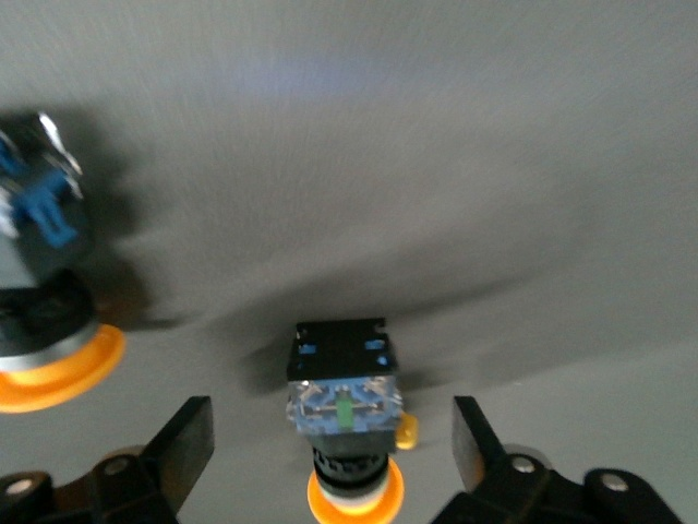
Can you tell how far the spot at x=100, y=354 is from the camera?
That's 13.2 centimeters.
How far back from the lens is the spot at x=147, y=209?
About 12.6 centimeters.
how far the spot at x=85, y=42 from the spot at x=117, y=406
My estimate is 13.4 centimeters.
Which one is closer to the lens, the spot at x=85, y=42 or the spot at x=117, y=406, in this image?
The closer one is the spot at x=85, y=42.
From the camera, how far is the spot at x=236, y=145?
The camera is 11.8 centimeters from the spot at x=236, y=145.
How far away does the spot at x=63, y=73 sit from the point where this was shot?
10.7 centimeters or so.
